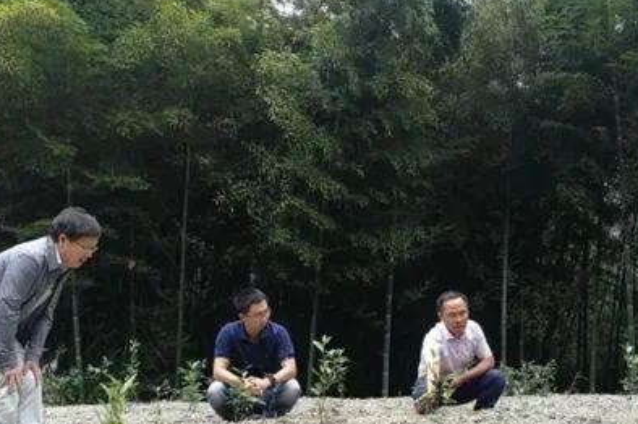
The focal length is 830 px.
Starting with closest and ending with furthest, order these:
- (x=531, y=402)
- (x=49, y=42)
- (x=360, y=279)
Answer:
(x=531, y=402), (x=49, y=42), (x=360, y=279)

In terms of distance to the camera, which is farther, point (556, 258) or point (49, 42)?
point (556, 258)

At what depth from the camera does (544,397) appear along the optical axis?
5.66m

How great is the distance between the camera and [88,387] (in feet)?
25.3

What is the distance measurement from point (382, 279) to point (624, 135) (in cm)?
297

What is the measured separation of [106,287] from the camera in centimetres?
928

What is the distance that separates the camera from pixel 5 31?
6.99 metres

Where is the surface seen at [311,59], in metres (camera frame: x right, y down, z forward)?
(-0.07, -1.44, 7.84)

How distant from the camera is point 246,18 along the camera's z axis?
26.8 ft

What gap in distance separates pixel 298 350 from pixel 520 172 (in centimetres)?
314

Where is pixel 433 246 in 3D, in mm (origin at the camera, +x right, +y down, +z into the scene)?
(1254, 382, 9058)

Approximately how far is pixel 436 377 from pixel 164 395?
15.3 feet

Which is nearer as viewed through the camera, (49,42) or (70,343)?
(49,42)

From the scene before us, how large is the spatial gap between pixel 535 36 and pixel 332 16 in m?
1.96

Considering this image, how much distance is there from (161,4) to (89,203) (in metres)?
2.07

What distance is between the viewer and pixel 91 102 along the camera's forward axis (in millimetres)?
7934

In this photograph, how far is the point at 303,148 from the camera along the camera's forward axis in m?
7.86

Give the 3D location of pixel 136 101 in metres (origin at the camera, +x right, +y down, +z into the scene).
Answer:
(-1.72, -1.05, 8.00)

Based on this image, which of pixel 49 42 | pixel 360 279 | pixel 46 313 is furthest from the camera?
pixel 360 279

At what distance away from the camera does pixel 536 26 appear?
7.82 m

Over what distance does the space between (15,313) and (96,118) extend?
4.70m

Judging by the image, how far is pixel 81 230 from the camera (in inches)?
137

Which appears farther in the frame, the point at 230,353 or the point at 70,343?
the point at 70,343
